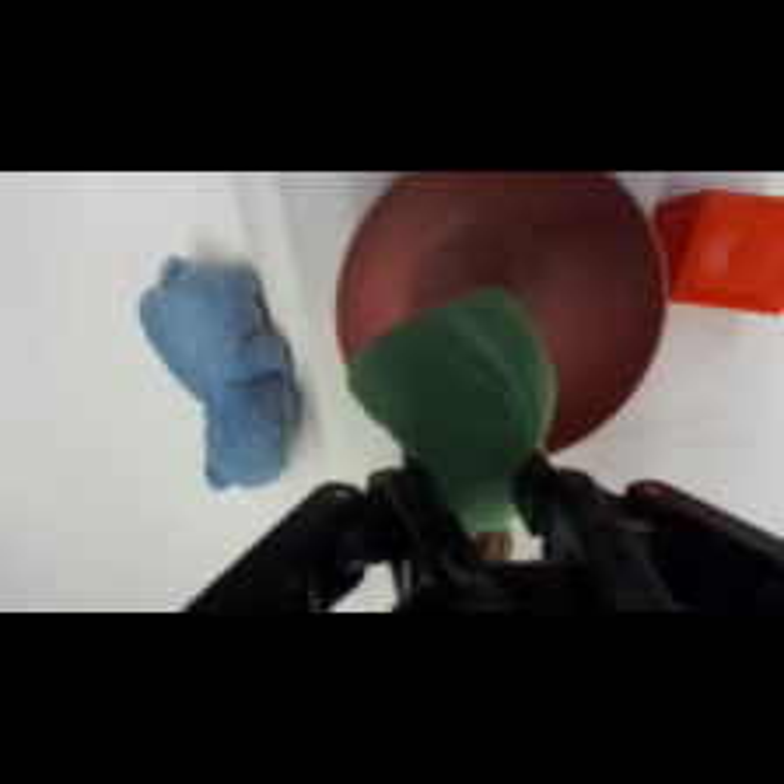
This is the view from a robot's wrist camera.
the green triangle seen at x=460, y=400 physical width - 6 cm
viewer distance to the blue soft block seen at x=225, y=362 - 27 cm
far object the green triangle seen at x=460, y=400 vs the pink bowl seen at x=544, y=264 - the pink bowl
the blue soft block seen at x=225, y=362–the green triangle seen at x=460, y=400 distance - 19 cm
